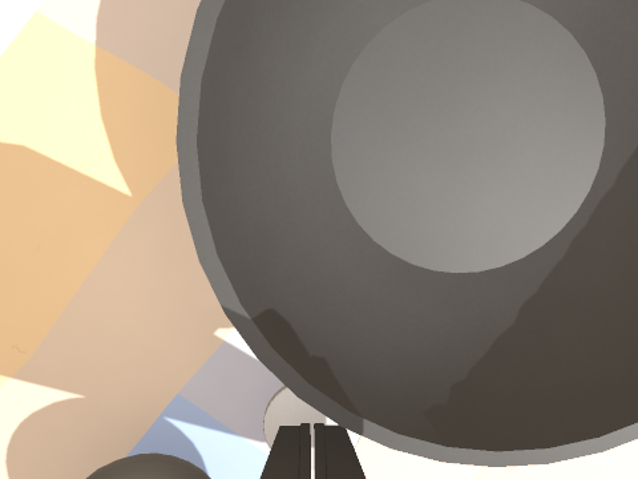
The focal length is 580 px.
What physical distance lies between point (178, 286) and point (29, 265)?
33 millimetres

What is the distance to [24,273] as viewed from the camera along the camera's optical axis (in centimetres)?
12.7

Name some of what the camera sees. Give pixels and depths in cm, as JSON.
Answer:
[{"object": "bowl", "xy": [472, 212], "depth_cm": 12.3}]

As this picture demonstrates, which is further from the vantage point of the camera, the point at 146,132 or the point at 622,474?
the point at 622,474

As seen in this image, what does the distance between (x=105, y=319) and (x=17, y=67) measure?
0.06 metres

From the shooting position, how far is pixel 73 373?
0.435ft

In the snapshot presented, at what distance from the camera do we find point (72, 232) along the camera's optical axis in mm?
125

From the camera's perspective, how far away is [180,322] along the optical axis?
0.13 metres

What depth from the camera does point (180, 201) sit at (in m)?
0.12

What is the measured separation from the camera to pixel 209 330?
0.431 ft

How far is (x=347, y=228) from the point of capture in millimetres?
121

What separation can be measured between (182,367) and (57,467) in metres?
0.04

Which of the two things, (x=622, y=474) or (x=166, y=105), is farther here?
(x=622, y=474)

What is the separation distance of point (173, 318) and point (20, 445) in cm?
4.9

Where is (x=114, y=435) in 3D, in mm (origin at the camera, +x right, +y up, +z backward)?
(-48, -47, -136)

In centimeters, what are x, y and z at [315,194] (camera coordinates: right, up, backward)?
(-0.1, 0.9, -11.8)

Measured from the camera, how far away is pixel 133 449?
5.41 inches
